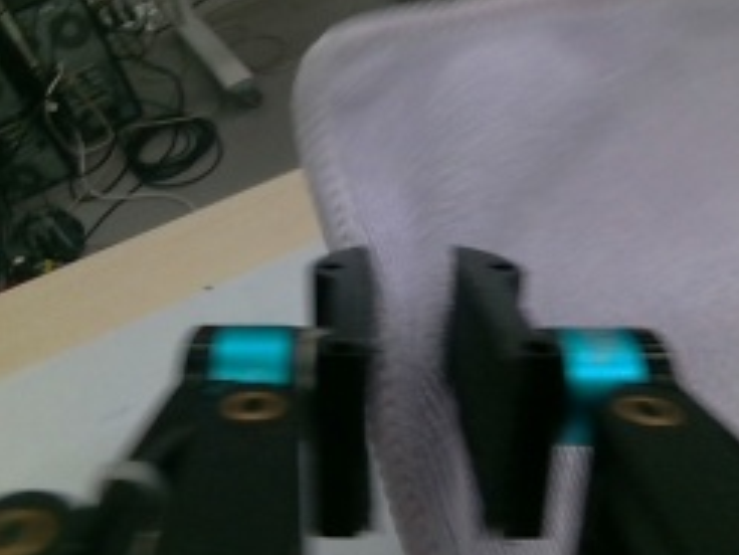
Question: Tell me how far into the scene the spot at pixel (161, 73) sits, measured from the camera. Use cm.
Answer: 167 centimetres

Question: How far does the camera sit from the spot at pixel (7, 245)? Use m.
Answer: 1.30 metres

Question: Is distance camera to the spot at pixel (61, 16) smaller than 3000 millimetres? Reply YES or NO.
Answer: YES

